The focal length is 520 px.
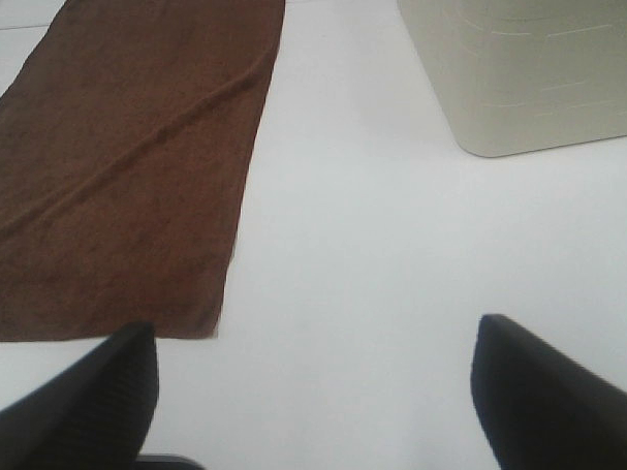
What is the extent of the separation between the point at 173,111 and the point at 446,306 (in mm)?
360

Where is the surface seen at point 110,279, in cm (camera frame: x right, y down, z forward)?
(-17.2, 3.7, 44.0)

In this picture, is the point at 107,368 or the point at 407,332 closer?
the point at 107,368

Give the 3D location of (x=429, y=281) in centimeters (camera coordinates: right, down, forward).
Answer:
(9.1, 3.6, 40.8)

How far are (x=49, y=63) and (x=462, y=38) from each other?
51.2 centimetres

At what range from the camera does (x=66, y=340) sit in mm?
411

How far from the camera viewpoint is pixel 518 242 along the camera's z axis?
42.1cm

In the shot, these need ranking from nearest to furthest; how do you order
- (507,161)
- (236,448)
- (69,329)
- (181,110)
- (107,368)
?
(107,368)
(236,448)
(69,329)
(507,161)
(181,110)

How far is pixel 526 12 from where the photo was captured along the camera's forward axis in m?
0.348

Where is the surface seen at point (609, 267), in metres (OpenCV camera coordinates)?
(0.225, 0.024, 0.398)

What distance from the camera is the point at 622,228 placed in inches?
16.46

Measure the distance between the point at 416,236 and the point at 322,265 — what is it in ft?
0.273

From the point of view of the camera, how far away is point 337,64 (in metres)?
0.592

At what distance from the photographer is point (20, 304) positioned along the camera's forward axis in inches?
17.12

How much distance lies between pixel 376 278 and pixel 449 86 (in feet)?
0.645

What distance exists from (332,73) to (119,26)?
311 millimetres

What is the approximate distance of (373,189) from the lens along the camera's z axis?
0.472 m

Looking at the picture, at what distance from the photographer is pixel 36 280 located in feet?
1.469

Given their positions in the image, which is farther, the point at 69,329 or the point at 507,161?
the point at 507,161

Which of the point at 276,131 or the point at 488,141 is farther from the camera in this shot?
the point at 276,131

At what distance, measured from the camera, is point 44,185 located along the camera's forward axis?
515mm

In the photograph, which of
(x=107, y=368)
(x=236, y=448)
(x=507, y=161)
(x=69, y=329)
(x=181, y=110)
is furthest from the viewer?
(x=181, y=110)

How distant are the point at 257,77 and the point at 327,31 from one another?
0.119 metres
